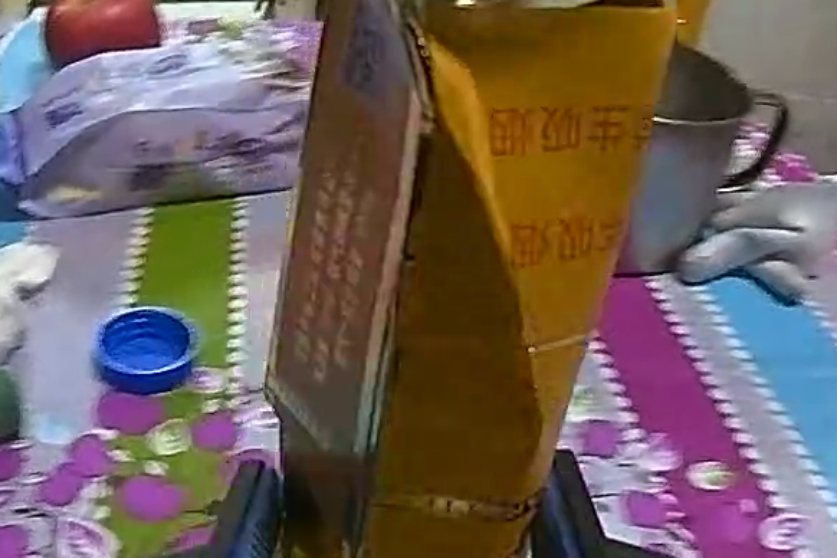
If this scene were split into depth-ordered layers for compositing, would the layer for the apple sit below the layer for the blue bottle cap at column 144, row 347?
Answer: Yes
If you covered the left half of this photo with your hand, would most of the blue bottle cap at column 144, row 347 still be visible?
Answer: No
